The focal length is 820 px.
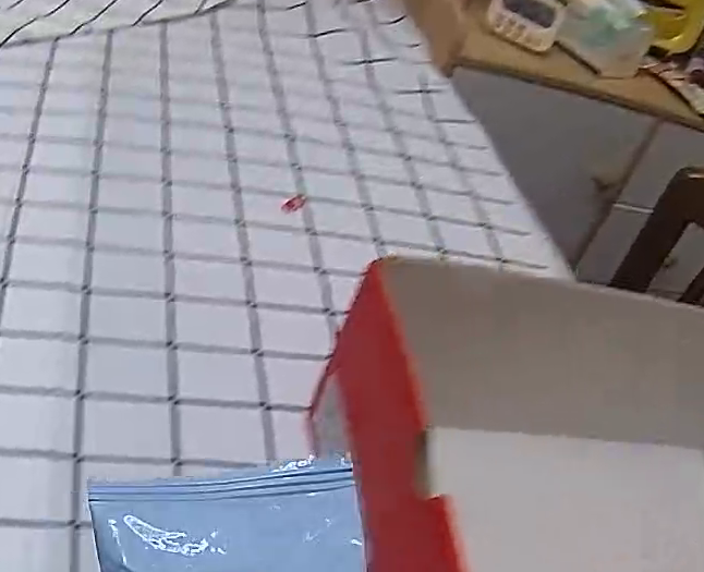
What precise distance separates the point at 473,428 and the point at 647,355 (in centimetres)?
10.6

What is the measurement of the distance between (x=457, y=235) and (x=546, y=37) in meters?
0.391

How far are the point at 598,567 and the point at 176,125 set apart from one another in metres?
0.416

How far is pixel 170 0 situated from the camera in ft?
2.417

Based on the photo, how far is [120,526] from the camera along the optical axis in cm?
15.2

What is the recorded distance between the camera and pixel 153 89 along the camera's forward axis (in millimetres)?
620

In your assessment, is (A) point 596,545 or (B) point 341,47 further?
(B) point 341,47

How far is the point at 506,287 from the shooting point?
1.242ft

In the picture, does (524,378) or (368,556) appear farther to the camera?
(524,378)

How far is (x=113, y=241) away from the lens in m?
0.475

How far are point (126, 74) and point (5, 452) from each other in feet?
1.249

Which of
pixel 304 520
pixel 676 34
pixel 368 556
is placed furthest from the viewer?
pixel 676 34

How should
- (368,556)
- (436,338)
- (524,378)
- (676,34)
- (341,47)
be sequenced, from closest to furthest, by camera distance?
(368,556) < (436,338) < (524,378) < (341,47) < (676,34)

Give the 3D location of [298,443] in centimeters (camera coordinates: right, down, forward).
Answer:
(-2.7, 7.9, 40.3)

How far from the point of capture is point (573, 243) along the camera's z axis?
1028 millimetres

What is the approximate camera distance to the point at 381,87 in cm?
73.2

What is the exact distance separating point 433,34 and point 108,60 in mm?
338

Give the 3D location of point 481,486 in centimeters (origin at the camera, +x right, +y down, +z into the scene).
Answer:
(6.9, 10.3, 41.8)

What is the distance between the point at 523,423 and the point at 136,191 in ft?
0.924

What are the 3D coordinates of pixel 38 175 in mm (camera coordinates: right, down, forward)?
(-199, -78, 502)

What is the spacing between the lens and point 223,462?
381mm

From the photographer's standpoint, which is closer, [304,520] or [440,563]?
[304,520]

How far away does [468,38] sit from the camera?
2.732ft
